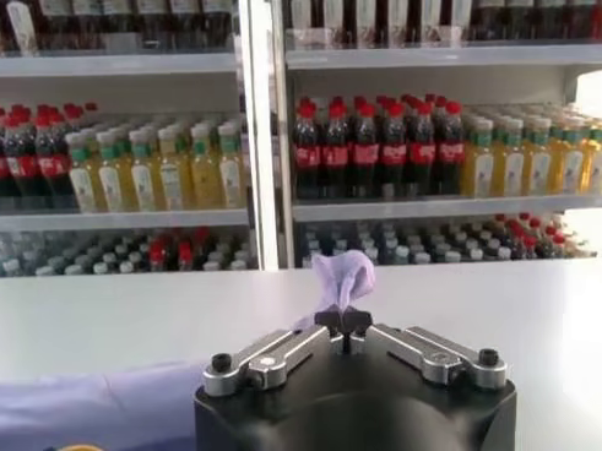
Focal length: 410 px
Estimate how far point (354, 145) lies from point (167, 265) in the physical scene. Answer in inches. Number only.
22.9

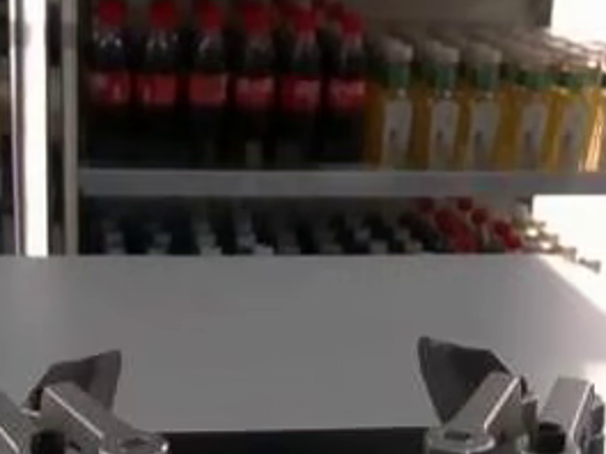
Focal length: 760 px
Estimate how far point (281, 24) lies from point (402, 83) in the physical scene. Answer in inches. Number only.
8.1

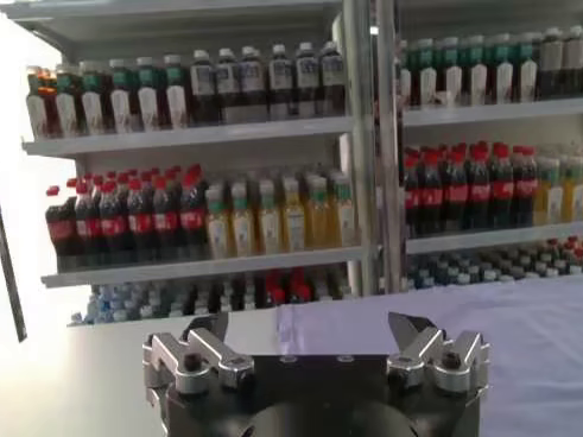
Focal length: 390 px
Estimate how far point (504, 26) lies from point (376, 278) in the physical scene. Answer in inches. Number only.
41.5

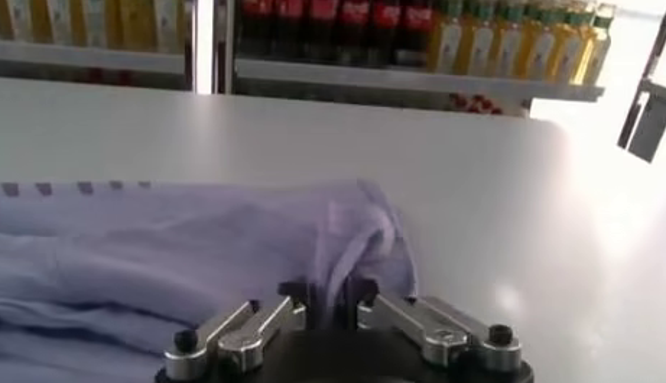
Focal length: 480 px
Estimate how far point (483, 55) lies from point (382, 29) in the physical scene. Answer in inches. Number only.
9.7

